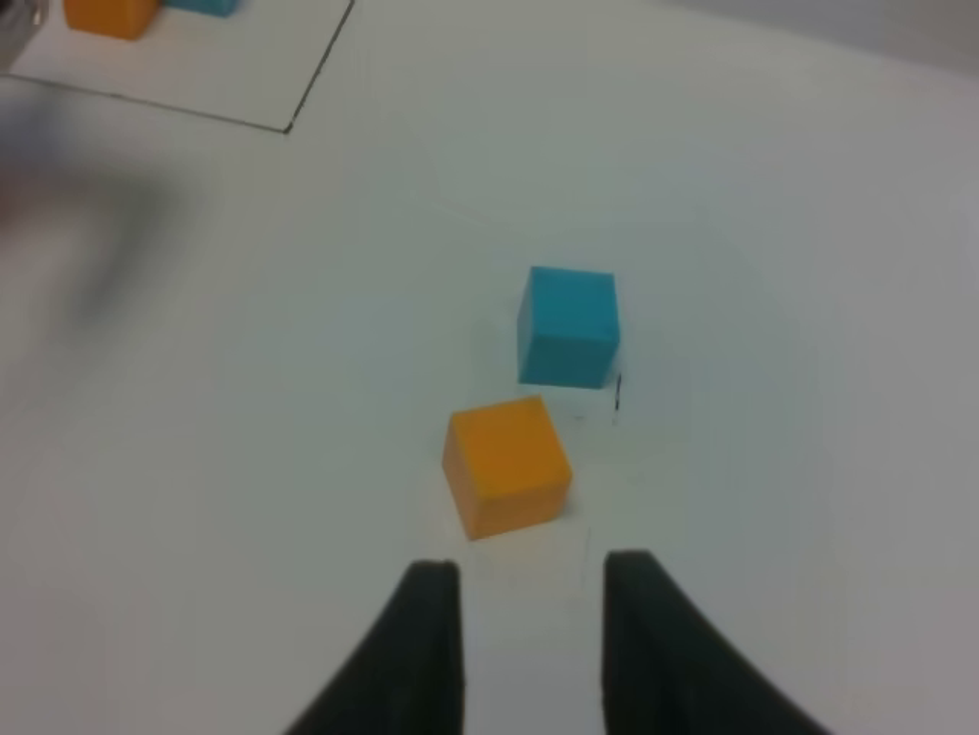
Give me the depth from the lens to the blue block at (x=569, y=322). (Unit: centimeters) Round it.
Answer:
The camera is 42 cm from the blue block at (x=569, y=322).
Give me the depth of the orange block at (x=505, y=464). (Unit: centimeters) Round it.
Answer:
The camera is 37 cm from the orange block at (x=505, y=464).
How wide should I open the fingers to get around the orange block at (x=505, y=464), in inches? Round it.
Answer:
It's about 2 in across.
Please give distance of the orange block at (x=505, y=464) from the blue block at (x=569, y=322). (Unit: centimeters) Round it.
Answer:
Best guess: 8 cm.
